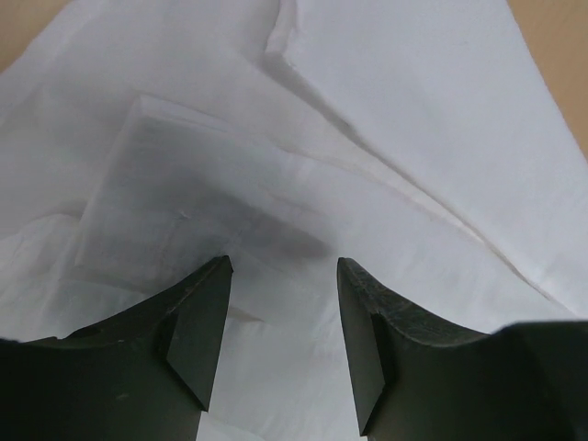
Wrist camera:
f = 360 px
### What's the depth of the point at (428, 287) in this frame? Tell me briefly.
Its depth is about 19.6 cm.

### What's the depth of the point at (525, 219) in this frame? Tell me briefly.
Its depth is about 20.8 cm.

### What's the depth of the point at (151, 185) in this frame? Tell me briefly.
Its depth is about 13.1 cm.

